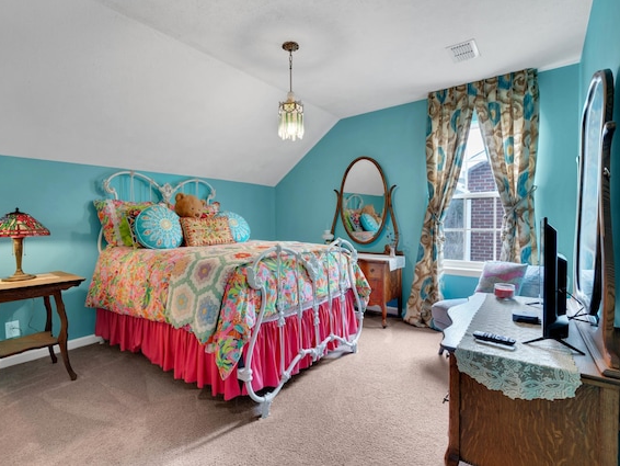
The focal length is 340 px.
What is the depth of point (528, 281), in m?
2.662
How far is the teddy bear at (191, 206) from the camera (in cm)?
351.7
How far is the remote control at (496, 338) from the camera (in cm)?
135.6
